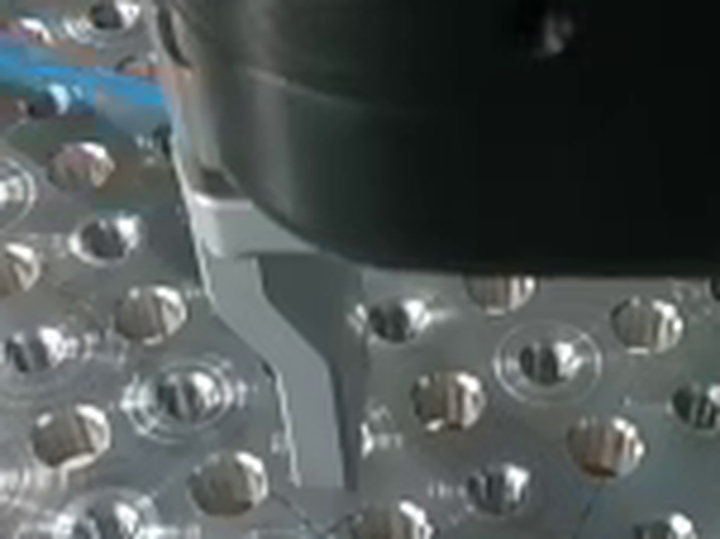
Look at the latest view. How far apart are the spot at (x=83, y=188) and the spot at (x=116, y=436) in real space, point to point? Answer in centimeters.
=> ~4.3 centimetres
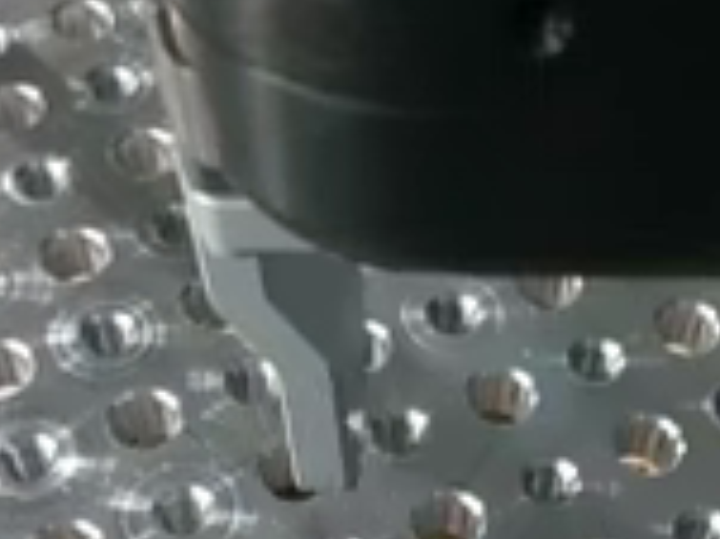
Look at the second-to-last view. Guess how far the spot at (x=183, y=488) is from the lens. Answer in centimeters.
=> ~17.0 centimetres
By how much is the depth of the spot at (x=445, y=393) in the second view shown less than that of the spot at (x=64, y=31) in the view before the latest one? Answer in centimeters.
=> 3.7 centimetres
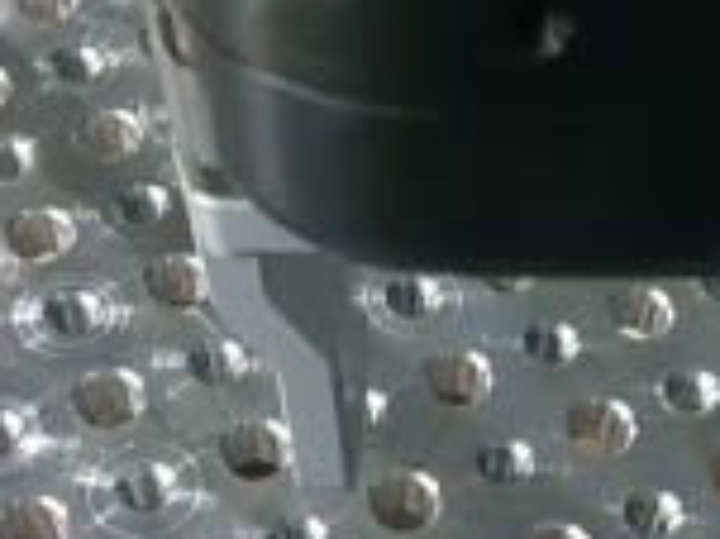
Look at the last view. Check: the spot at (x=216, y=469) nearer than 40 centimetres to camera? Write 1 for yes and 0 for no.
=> 1
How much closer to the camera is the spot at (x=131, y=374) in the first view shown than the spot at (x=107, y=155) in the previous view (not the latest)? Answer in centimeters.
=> 2.9 centimetres
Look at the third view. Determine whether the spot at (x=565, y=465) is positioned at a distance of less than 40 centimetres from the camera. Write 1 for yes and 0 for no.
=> 1
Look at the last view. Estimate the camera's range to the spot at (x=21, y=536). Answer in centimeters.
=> ~18.0 centimetres
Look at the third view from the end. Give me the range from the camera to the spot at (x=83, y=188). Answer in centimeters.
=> ~20.4 centimetres
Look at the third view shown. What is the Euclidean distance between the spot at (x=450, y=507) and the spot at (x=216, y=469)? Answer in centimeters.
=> ~3.0 centimetres
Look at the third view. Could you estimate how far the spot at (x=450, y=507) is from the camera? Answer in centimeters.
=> ~18.0 centimetres
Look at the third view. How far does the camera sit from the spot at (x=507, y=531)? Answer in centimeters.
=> ~17.8 centimetres
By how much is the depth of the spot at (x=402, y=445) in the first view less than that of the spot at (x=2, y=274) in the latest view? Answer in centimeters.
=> 2.7 centimetres
